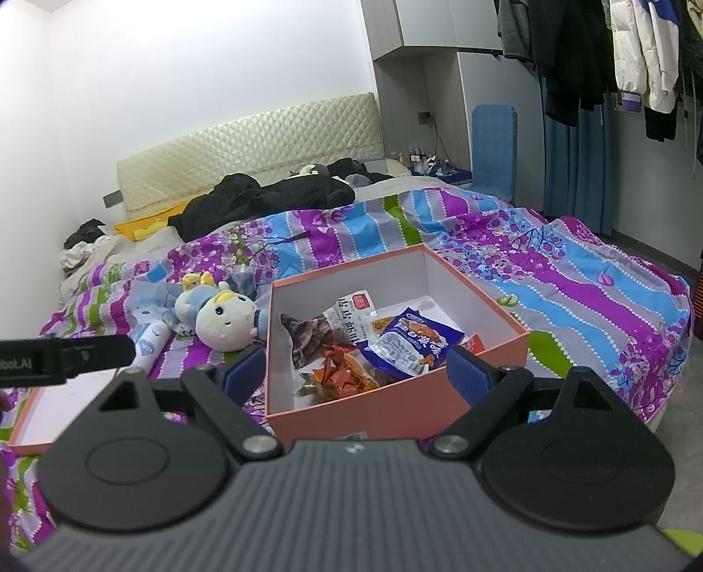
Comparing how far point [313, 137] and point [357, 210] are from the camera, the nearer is point [357, 210].
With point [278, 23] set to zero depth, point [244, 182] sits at -0.44 metres.
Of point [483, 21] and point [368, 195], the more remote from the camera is point [483, 21].
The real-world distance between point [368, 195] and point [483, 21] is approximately 1.53 metres.
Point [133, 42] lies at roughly 1.42 metres from the camera.
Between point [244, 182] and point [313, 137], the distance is 0.92 metres.
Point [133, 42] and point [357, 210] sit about 2.17 metres from each other.
